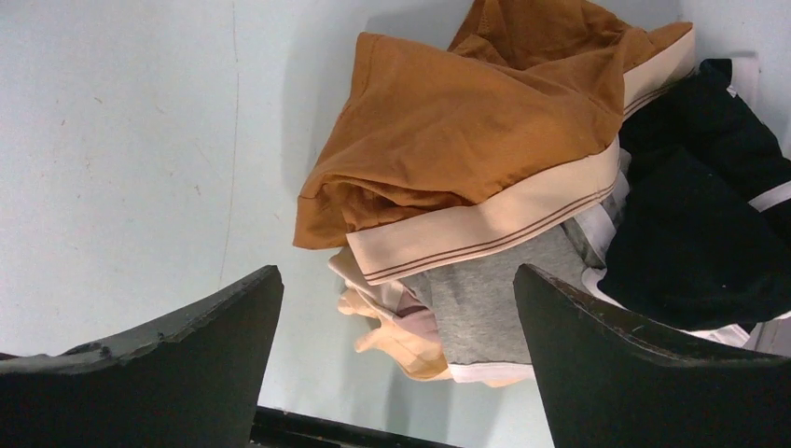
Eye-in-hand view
<question>Is the cloth near (465,289) right of the gripper or left of it?</question>
<answer>right</answer>
<question>Looking down the gripper's axis, how far ahead of the tips is the cloth near (465,289) in centimeters? Just the number.</question>
<answer>5.2</answer>
